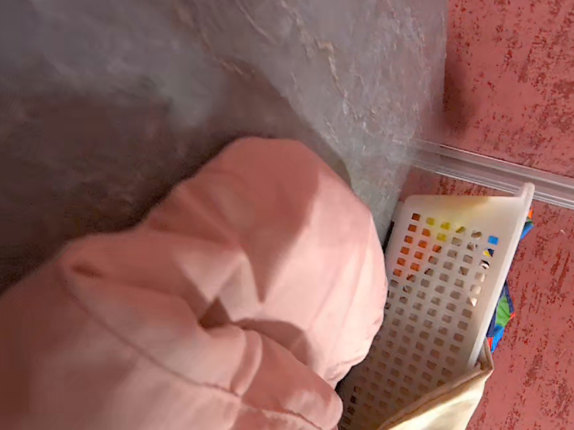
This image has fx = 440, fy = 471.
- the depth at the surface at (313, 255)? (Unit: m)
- Depth: 0.12 meters.
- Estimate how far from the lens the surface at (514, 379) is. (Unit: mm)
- Maybe 650 millimeters.
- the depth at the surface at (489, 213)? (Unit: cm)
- 39 centimeters.
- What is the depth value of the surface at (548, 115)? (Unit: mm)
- Roughly 528 millimeters.
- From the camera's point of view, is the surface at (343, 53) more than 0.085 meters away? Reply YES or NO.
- YES
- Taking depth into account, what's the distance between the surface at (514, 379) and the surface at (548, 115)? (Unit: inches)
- My estimate is 14 inches.
